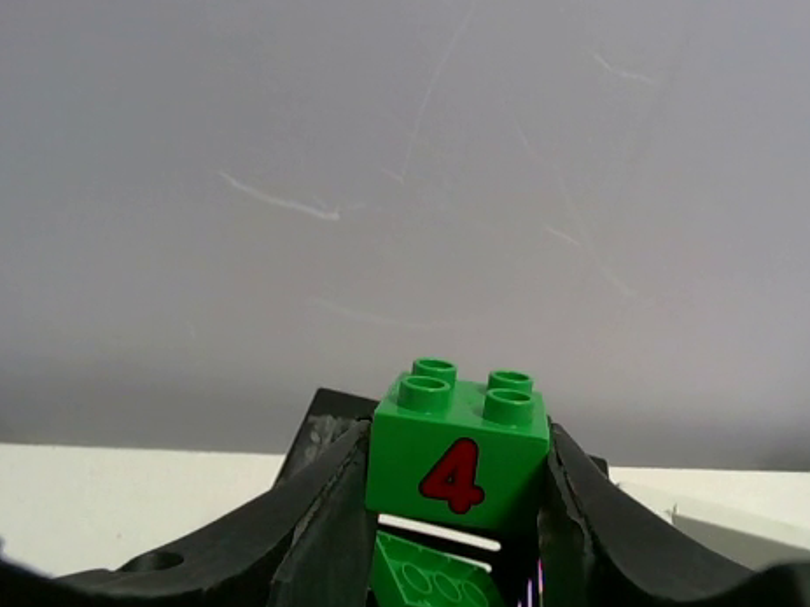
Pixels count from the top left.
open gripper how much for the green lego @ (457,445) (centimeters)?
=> 3.1 centimeters
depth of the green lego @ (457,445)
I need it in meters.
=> 0.120 meters
